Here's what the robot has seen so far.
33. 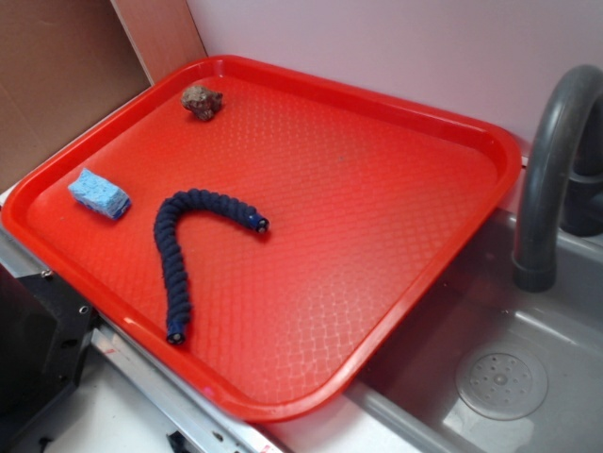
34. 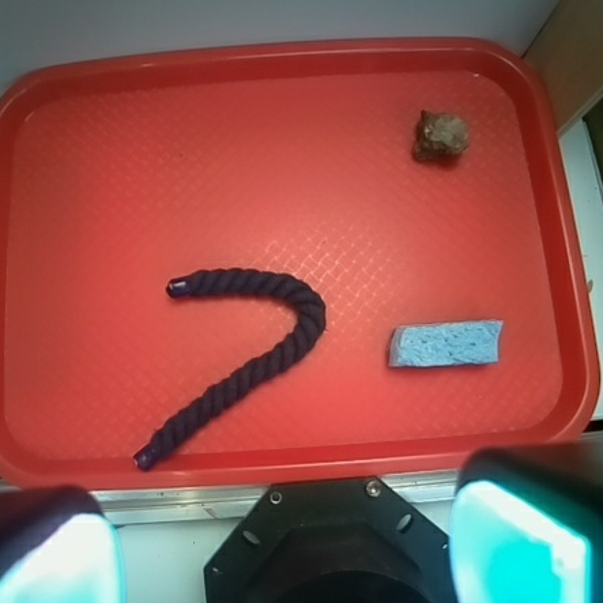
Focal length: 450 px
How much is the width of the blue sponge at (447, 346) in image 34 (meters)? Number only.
0.028
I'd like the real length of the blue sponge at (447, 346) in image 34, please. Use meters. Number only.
0.071
